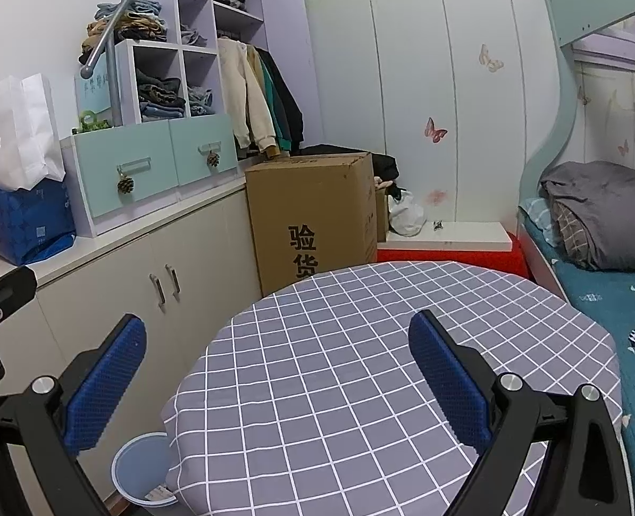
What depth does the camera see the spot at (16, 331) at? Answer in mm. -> 460 millimetres
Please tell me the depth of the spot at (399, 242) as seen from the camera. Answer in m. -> 1.576 metres
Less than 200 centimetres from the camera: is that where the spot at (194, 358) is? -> yes
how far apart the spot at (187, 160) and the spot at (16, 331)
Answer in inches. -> 32.5 inches
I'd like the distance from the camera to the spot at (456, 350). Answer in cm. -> 9.0 centimetres
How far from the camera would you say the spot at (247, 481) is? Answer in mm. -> 248 millimetres
